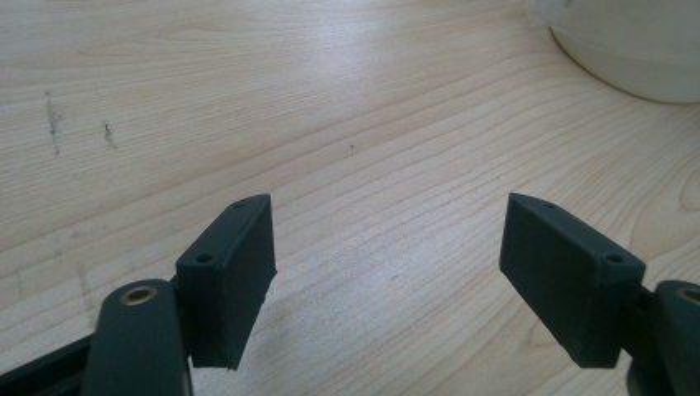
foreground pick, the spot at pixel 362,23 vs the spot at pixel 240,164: the spot at pixel 240,164
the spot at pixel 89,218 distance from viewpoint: 145 millimeters
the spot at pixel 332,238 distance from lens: 155 millimeters
